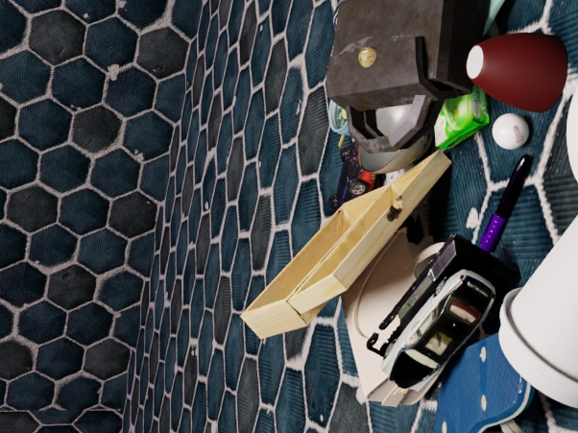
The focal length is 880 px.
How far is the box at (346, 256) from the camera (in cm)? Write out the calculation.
Endpoints: (433, 152), (262, 338)
Actual span ≈ 33.2 cm
Span in pixels = √((433 − 262)² + (338 − 152)²) = 253 px
Depth = focal length × actual span ÷ span in pixels = 880 × 33.2 ÷ 253 = 115.5 cm
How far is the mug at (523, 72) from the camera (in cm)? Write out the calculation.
Endpoints: (466, 70), (567, 70)
Actual span ≈ 11.1 cm
Span in pixels = 567 − 466 = 101 px
Depth = focal length × actual span ÷ span in pixels = 880 × 11.1 ÷ 101 = 96.7 cm
